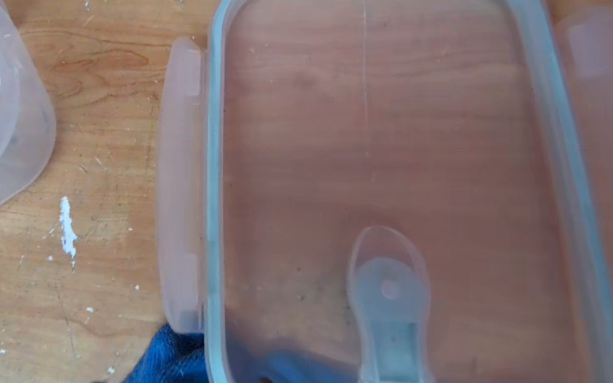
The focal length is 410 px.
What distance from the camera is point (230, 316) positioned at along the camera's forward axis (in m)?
0.189

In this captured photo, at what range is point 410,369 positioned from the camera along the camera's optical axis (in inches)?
7.11

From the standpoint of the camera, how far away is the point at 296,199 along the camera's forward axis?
0.200m

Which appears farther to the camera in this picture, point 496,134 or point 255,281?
point 496,134

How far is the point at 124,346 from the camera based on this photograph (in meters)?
0.181

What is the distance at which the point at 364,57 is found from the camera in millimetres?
213

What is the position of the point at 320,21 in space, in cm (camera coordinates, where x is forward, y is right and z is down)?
(21.4, 0.5, -8.0)

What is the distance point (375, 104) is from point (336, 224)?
56 millimetres

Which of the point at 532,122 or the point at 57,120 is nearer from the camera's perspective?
the point at 57,120

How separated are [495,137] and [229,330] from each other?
142 millimetres

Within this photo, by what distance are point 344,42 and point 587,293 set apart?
13.6 cm

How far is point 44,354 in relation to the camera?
0.575 feet

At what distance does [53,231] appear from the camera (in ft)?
0.603

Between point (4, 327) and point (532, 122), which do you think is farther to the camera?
point (532, 122)

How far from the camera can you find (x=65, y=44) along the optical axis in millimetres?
197

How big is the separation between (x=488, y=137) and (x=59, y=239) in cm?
20.5

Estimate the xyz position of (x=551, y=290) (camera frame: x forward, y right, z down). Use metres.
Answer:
(0.207, 0.093, 0.036)

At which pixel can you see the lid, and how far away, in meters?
(404, 127), 0.210 meters
